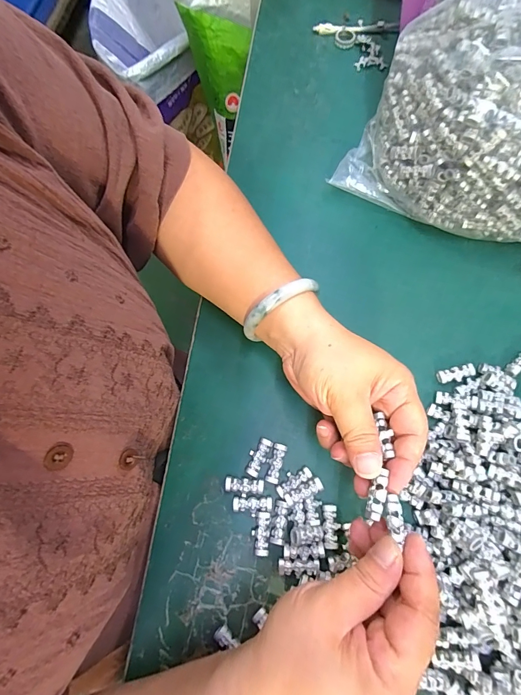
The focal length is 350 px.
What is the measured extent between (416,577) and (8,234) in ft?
0.857

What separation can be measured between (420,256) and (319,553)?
273 millimetres

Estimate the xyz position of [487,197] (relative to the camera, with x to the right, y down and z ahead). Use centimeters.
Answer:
(18.5, -12.2, 28.9)

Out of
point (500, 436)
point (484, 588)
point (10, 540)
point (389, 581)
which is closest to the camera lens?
point (10, 540)

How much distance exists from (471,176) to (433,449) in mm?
219

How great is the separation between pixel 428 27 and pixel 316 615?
0.428 metres

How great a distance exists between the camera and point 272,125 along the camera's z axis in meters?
0.386

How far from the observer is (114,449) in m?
0.201

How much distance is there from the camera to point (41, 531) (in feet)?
0.556

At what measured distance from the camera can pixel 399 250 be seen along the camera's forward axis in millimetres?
339

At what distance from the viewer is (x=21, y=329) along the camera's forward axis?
0.549 ft

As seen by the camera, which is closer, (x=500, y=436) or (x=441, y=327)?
(x=500, y=436)

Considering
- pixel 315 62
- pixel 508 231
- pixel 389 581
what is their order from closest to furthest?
pixel 389 581 → pixel 508 231 → pixel 315 62

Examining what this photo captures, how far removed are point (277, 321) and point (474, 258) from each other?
0.220 metres

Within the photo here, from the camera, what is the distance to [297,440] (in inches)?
11.45

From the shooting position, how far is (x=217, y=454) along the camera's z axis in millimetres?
288

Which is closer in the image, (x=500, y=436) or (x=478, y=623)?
(x=478, y=623)

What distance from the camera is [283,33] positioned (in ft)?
1.362

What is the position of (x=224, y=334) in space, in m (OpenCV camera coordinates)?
(-0.032, -0.012, 0.312)

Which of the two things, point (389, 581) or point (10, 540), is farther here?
point (389, 581)

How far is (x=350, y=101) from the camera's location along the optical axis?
15.09 inches

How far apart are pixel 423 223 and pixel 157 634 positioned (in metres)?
0.409

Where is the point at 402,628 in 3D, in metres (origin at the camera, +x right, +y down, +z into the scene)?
(0.067, 0.133, 0.168)
